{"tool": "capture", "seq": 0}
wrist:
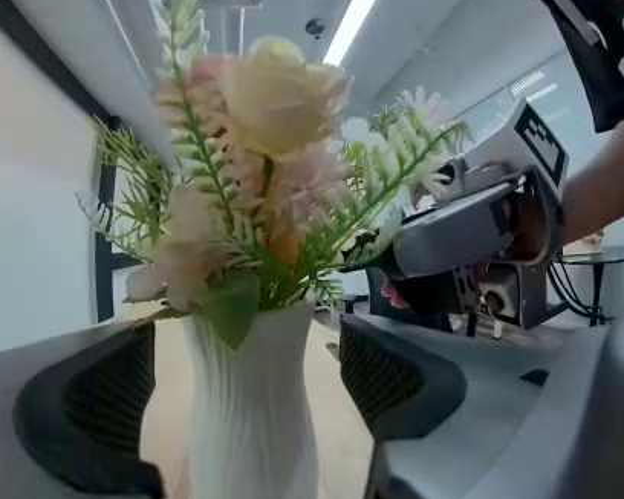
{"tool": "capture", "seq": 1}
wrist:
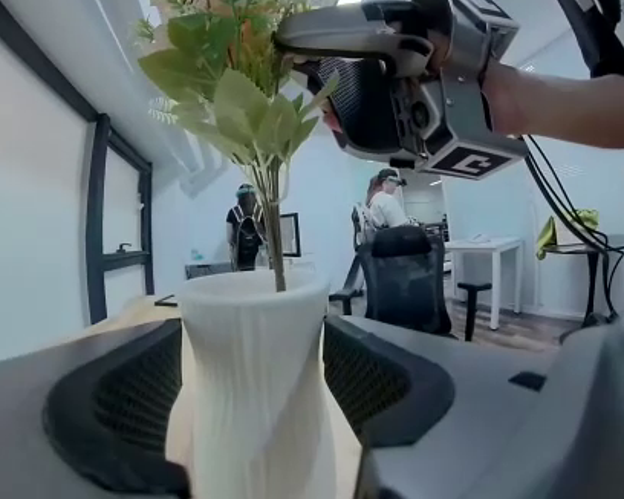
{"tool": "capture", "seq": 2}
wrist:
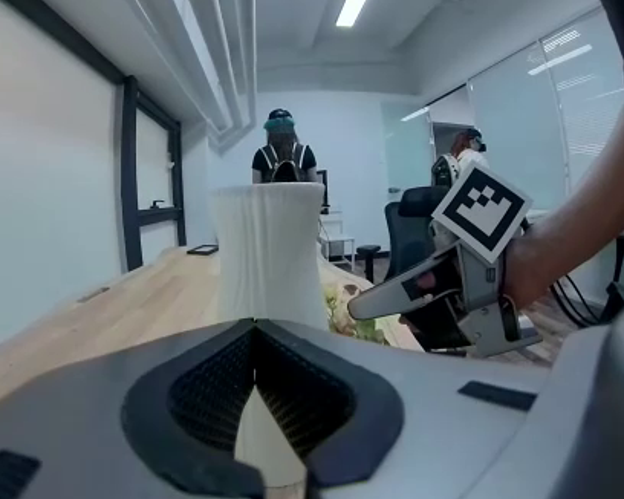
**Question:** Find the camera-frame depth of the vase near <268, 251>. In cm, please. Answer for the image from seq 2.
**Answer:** 13.0 cm

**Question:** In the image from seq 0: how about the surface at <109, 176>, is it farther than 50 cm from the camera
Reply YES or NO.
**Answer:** YES

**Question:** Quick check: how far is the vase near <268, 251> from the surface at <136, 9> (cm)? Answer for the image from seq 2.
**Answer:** 125.9 cm

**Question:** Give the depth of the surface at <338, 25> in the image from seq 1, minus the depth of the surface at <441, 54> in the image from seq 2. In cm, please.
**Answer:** -248.5 cm

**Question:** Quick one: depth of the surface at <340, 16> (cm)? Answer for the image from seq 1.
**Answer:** 10.7 cm

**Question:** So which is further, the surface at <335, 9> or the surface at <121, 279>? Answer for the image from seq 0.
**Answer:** The surface at <335, 9>

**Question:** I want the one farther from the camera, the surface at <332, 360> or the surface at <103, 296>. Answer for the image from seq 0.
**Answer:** The surface at <103, 296>

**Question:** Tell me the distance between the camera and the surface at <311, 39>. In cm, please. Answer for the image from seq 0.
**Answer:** 216.6 cm

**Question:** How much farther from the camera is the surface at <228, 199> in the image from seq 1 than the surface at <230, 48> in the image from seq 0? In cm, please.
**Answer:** 213.6 cm

